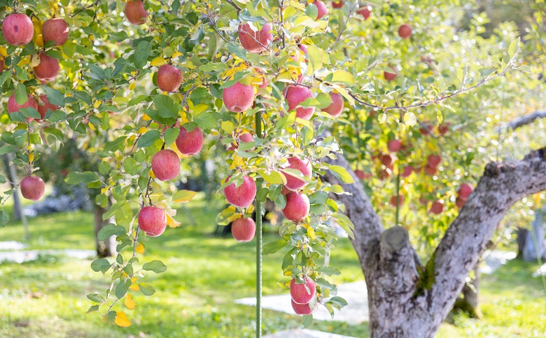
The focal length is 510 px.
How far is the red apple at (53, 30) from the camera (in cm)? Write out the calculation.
Opposite edges: (41, 31), (68, 31)
Real size: about 10.1 cm
Apparent size = 68 - 41 = 27 px
Depth = focal length * real size / apparent size = 510 * 10.1 / 27 = 190.8 cm
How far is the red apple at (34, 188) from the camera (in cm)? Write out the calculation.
Opposite edges: (32, 175), (32, 201)
Real size: about 10.0 cm
Apparent size = 201 - 175 = 26 px
Depth = focal length * real size / apparent size = 510 * 10.0 / 26 = 196.2 cm
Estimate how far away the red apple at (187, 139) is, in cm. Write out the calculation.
Opposite edges: (184, 127), (184, 155)
Real size: about 8.4 cm
Apparent size = 155 - 127 = 28 px
Depth = focal length * real size / apparent size = 510 * 8.4 / 28 = 153.0 cm
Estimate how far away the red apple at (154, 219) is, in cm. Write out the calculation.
Opposite edges: (152, 206), (152, 236)
Real size: about 9.6 cm
Apparent size = 236 - 206 = 30 px
Depth = focal length * real size / apparent size = 510 * 9.6 / 30 = 163.2 cm
